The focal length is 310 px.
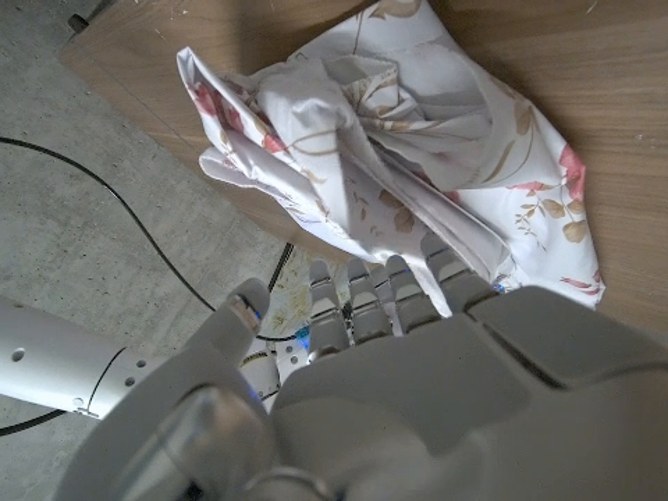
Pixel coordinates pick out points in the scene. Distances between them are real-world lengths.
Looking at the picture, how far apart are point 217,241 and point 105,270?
32.9 cm

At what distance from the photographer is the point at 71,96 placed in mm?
747

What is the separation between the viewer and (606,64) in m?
0.180

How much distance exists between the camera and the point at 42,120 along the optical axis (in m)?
0.717

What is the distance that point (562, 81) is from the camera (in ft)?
0.654

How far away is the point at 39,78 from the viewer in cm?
70.5

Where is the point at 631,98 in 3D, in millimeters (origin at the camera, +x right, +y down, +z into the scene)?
(171, -81, 187)

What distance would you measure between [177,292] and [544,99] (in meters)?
1.024

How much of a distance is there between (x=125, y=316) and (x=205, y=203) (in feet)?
1.280

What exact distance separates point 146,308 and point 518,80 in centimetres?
102.9

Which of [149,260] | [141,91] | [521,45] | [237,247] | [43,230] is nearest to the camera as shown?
[521,45]

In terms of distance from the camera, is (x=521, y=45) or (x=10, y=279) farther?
(x=10, y=279)

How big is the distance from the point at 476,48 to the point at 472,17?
0.019 metres

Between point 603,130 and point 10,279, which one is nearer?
point 603,130

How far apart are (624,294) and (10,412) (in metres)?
1.229

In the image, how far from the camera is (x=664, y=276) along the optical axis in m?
0.290

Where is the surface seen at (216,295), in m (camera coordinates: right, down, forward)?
(-0.416, 0.147, 1.073)

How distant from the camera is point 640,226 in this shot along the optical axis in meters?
0.260

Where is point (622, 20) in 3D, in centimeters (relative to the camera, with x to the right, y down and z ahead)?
(14.1, -10.4, 16.0)

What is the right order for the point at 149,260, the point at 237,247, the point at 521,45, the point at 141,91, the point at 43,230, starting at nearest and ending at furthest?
the point at 521,45
the point at 141,91
the point at 43,230
the point at 149,260
the point at 237,247

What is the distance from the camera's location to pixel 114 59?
0.546 m

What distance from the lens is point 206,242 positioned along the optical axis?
3.376 ft

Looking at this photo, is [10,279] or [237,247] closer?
[10,279]
